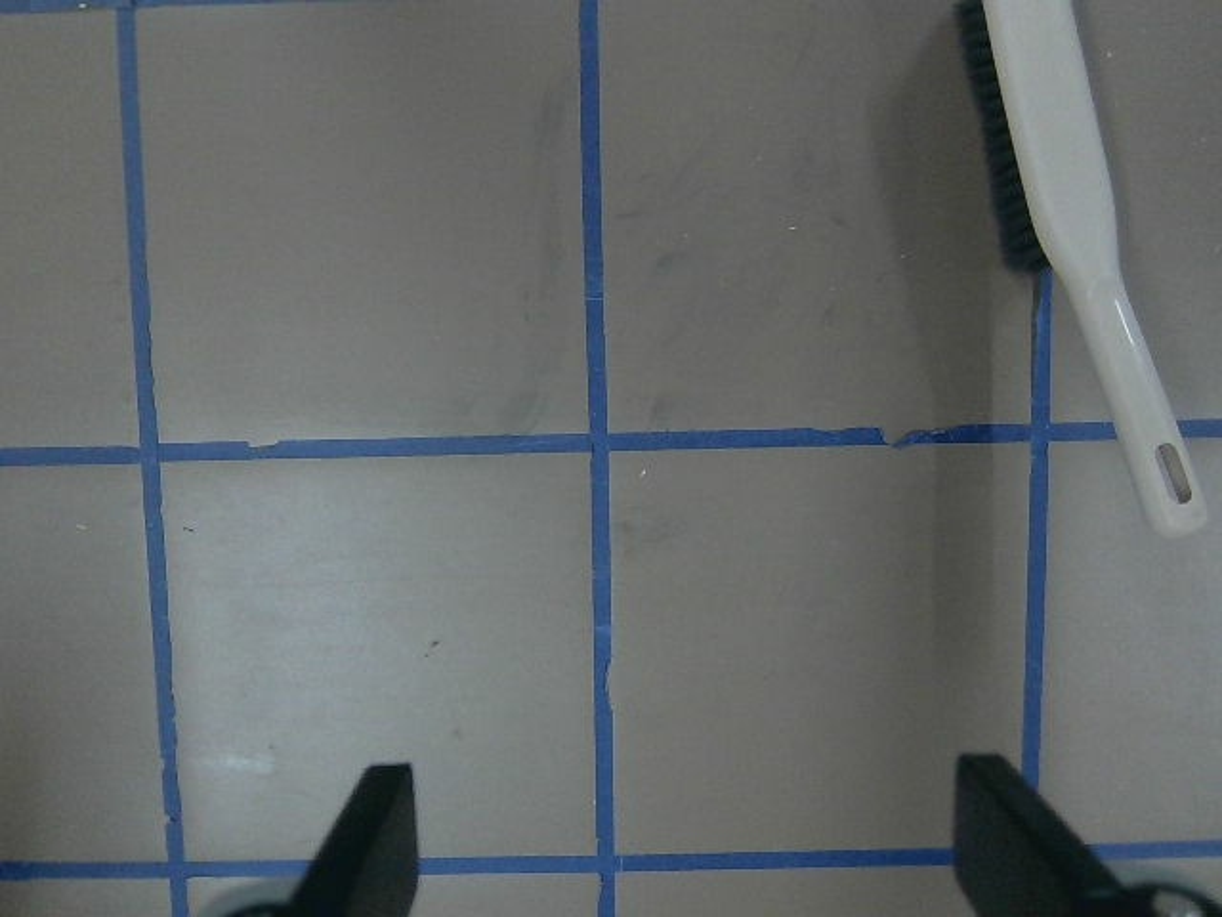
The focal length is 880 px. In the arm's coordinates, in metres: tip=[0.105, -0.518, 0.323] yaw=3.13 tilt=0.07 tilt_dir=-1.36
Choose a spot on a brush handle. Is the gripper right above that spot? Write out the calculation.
Brush handle: at (1159, 467)
Where the gripper would land: (648, 547)
Offset right in the picture ≈ 0.228 m
Offset up in the picture ≈ 0.045 m
Picture right, in the arm's axes = (cos(yaw), sin(yaw)) = (cos(3.13), sin(3.13)) = (-1.000, 0.012)
Picture up, in the arm's axes = (-sin(yaw), cos(yaw)) = (-0.012, -1.000)
Move = offset right × picture right + offset up × picture up = 0.228 × (-1.000, 0.012) + 0.045 × (-0.012, -1.000) = (-0.229, -0.042) m
Target = tip + move = (0.105, -0.518) + (-0.229, -0.042) = (-0.124, -0.560) m
Length of the move = √((-0.229)² + (-0.042)²) = 0.233 m
Lined up (within 0.02 m)? 0.233 ≥ 0.02, so no
